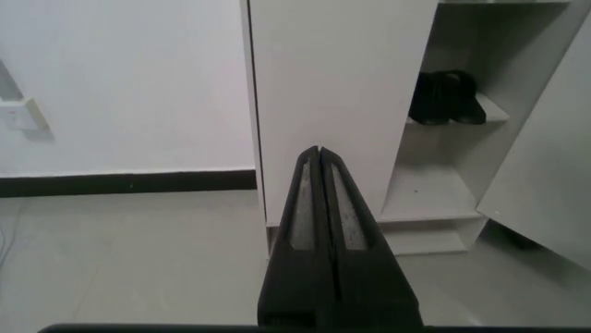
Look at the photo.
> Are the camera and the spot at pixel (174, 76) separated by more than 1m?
No.
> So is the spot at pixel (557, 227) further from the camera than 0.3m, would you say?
Yes.
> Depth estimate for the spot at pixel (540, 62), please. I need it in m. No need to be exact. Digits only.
0.52
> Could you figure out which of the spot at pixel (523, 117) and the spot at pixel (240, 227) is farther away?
spot at pixel (240, 227)
